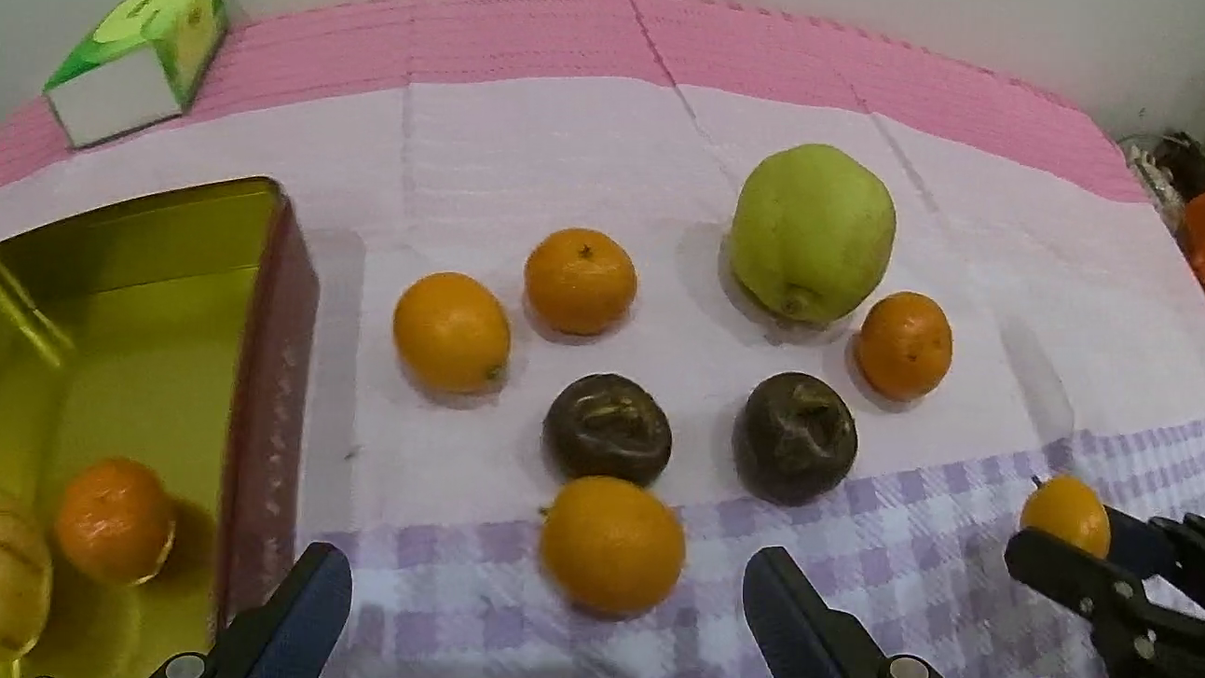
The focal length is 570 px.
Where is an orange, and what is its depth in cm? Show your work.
Position in the image: (581, 274)
Edge pixels: (537, 246), (621, 316)
Apparent span = sqrt((621 - 537)^2 + (316 - 246)^2) = 109 px
Actual span: about 3.7 cm
Depth = focal length * actual span / apparent span = 570 * 3.7 / 109 = 19.3 cm
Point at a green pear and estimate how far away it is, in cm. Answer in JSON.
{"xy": [814, 219], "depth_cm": 17.5}
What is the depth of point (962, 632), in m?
0.154
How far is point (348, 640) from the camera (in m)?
0.150
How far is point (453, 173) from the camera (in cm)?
24.6
